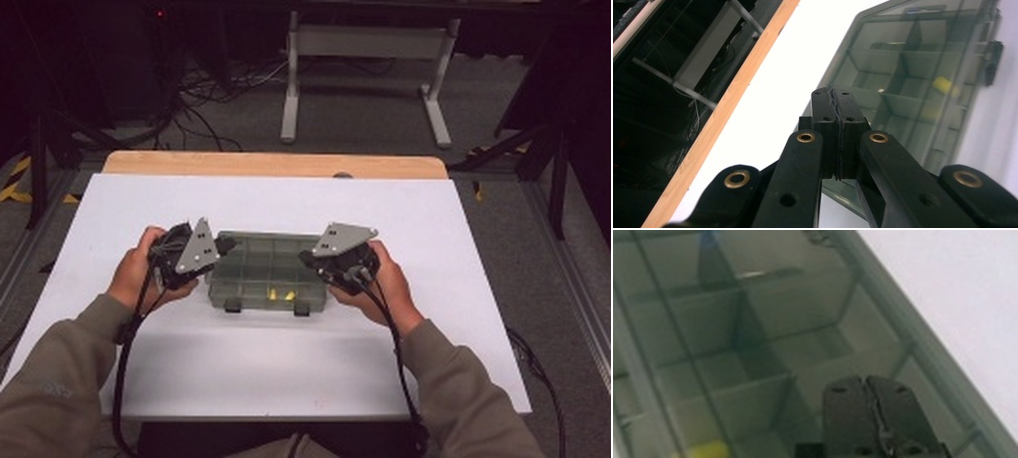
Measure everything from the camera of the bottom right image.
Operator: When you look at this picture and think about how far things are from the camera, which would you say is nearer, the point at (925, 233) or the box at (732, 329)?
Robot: the box at (732, 329)
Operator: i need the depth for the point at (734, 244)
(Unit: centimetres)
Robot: approx. 23.5 centimetres
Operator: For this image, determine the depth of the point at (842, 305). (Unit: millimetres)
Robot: approx. 253 millimetres
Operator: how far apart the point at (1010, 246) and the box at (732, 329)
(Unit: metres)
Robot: approx. 0.242 metres
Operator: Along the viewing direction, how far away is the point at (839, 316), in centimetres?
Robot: approx. 25.6 centimetres
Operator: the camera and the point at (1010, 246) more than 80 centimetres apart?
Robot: no
